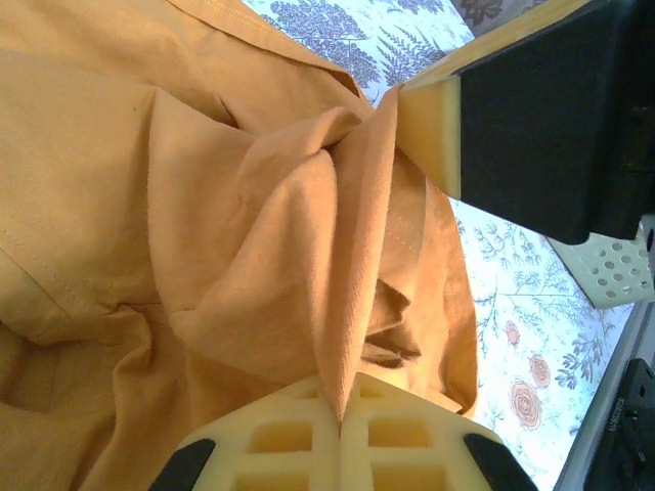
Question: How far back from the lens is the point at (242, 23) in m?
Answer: 0.291 meters

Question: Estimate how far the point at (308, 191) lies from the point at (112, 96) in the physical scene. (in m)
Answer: 0.137 meters

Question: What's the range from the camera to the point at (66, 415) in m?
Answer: 0.148 meters

